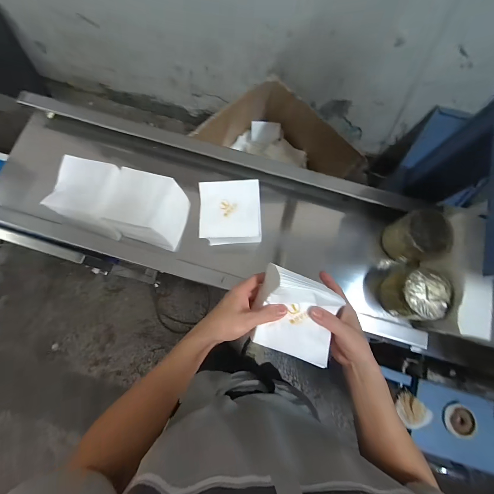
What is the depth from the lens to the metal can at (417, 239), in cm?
56.4
